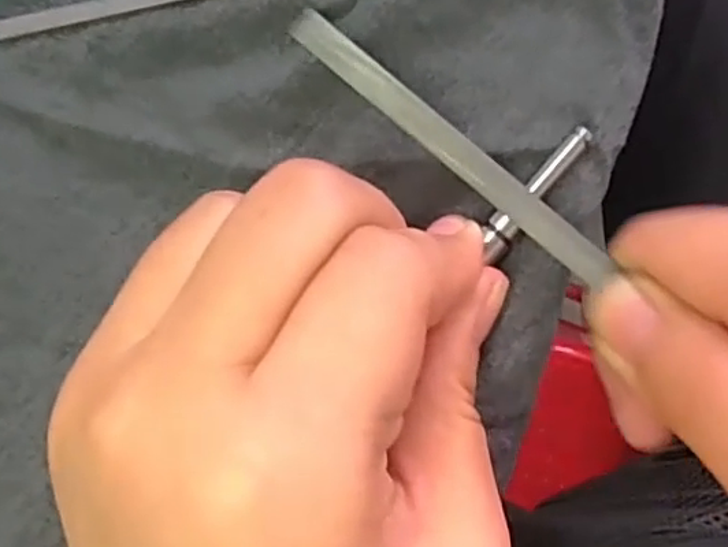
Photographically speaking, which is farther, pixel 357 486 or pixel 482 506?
pixel 482 506

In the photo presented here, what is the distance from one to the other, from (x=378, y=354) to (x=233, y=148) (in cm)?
7.2

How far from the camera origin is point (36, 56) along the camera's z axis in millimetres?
180

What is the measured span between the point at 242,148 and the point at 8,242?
0.183 feet

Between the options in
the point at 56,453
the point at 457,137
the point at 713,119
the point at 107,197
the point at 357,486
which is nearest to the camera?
the point at 357,486

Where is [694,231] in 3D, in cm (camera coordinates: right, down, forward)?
(6.0, -0.8, 14.3)

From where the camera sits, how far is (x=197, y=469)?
0.106 metres

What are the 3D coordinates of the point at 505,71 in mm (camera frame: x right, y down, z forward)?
(29, -42, 162)

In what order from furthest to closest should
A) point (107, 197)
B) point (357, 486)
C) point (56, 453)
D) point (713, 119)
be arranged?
point (713, 119)
point (107, 197)
point (56, 453)
point (357, 486)

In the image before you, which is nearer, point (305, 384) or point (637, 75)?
point (305, 384)

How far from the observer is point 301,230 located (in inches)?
4.78

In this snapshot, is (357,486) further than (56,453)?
No

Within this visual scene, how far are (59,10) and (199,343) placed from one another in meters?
0.104

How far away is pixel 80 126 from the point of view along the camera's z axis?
6.86 inches

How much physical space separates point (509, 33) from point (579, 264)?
5.0 cm

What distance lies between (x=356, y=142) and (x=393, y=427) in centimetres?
7.2

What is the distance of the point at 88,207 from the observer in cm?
17.7

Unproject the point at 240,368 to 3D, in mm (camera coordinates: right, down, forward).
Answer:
(-17, 13, 114)

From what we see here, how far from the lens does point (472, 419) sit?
147 mm

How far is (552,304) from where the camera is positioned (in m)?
0.165

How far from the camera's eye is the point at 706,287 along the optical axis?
13.8 cm

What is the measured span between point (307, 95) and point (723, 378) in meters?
0.096

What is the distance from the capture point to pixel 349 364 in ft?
0.372
